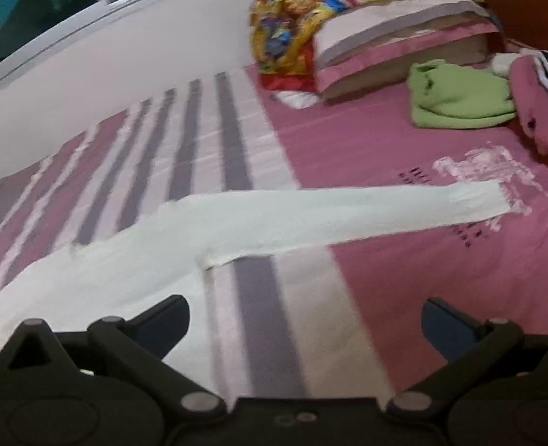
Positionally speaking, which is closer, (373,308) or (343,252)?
(373,308)

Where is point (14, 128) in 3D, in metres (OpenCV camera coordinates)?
(-1.144, -0.395, 1.235)

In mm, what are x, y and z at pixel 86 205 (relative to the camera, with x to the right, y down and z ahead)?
(-411, -36, 715)

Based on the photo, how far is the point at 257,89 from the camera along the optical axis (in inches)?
38.51

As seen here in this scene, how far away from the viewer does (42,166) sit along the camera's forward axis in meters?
1.182

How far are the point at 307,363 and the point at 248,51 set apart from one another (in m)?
1.276

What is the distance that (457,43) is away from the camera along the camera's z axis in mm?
662

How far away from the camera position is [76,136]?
1.319 metres

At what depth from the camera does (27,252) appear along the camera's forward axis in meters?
0.640

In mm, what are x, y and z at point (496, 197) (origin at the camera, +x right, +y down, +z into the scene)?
(269, -30, 379)

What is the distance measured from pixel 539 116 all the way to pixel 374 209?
0.269 metres

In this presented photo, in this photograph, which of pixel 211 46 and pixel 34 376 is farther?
pixel 211 46

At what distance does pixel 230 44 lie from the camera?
4.159 ft

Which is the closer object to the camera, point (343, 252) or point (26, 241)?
point (343, 252)

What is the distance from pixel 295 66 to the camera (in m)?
0.712

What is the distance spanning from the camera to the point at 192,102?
1.075 meters

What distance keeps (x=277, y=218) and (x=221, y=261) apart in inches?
3.70

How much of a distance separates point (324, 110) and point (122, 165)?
501mm

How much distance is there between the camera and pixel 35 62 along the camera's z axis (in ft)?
3.765

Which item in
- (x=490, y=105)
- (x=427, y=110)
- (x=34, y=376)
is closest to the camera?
(x=34, y=376)

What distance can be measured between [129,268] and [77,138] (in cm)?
108.8

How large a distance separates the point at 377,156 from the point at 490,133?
197mm

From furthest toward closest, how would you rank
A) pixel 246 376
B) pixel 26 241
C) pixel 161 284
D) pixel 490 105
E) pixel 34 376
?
1. pixel 26 241
2. pixel 490 105
3. pixel 161 284
4. pixel 246 376
5. pixel 34 376
